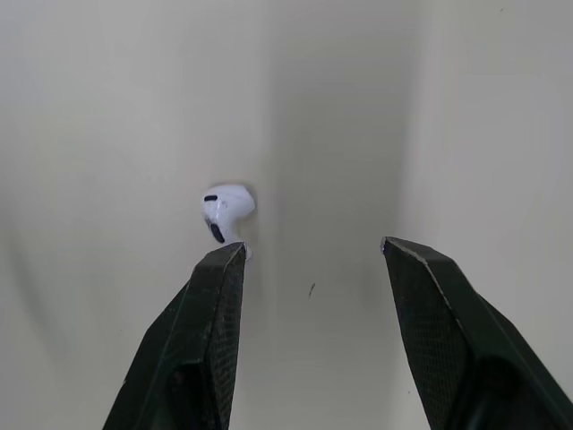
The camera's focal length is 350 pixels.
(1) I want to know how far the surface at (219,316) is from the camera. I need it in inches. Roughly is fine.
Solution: about 3 in
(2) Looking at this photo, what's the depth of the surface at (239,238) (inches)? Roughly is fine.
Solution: about 5 in
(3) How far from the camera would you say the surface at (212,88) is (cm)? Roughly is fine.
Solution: about 12 cm
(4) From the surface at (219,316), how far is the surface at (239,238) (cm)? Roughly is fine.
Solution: about 6 cm
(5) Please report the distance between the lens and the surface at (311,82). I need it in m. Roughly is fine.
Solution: about 0.12 m
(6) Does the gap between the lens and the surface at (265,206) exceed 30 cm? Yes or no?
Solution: no
